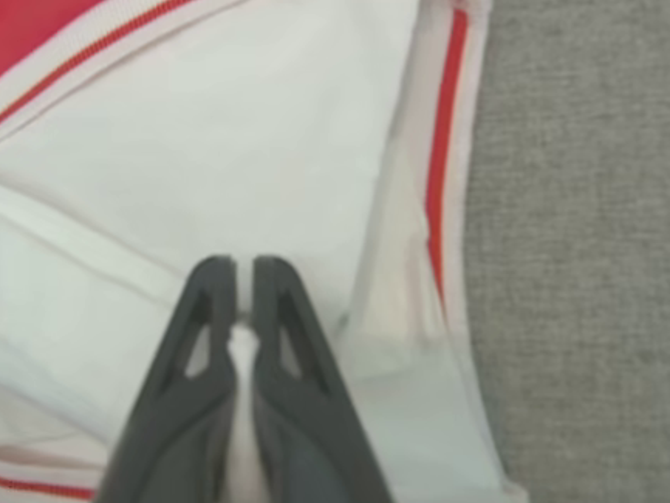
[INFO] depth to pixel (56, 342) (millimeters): 132
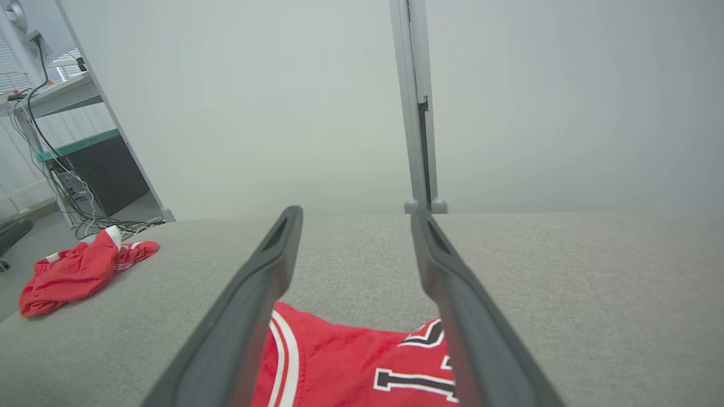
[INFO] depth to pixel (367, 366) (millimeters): 199
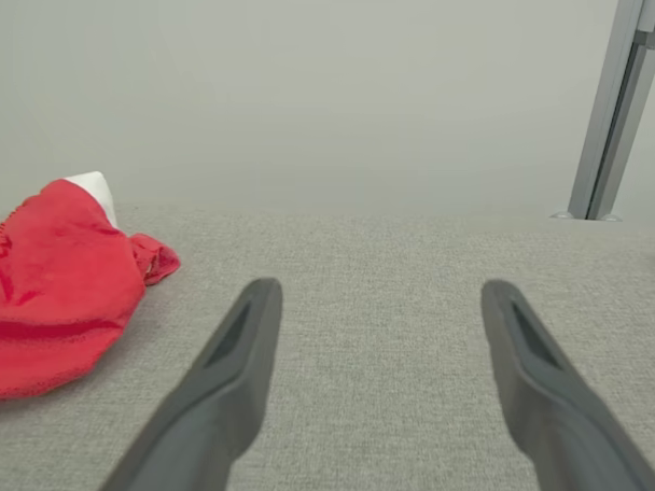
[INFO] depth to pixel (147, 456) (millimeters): 69
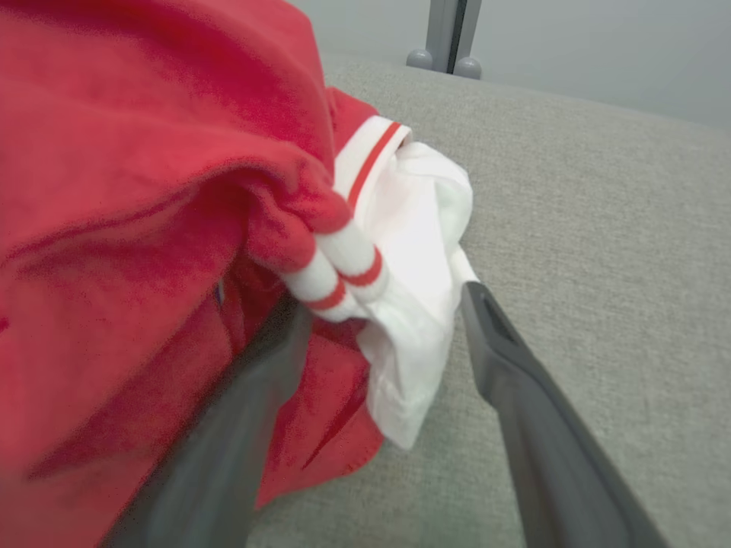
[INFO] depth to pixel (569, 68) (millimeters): 465
